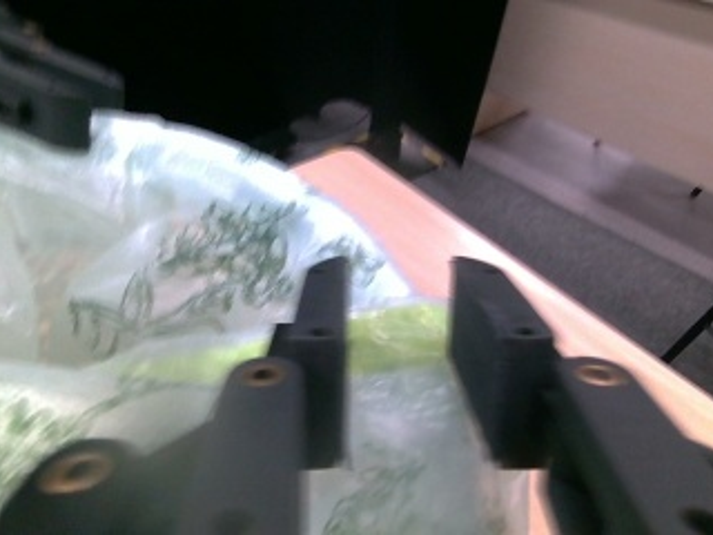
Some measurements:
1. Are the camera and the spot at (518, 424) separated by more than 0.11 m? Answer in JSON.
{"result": false}
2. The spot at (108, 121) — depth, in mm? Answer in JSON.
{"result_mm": 190}
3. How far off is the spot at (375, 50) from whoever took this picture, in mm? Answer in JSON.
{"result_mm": 1582}
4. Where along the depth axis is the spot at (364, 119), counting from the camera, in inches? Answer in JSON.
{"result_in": 77.7}
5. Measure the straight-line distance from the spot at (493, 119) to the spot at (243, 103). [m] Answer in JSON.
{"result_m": 1.049}
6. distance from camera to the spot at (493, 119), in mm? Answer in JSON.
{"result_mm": 2031}
